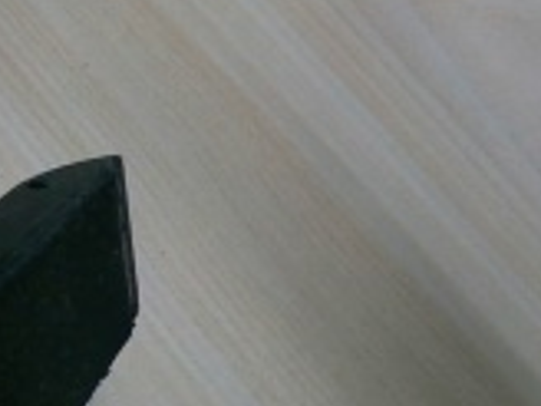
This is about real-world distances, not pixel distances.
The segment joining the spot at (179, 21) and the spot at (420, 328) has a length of 10.0 centimetres.
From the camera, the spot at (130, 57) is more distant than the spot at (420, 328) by 2.7 centimetres.
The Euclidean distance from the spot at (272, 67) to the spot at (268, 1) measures 1.9 centimetres.
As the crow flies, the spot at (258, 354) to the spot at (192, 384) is 1.6 centimetres.
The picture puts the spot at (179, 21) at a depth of 19.2 centimetres.
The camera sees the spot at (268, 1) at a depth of 18.9 centimetres.
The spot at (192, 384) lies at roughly 17.2 centimetres from the camera.
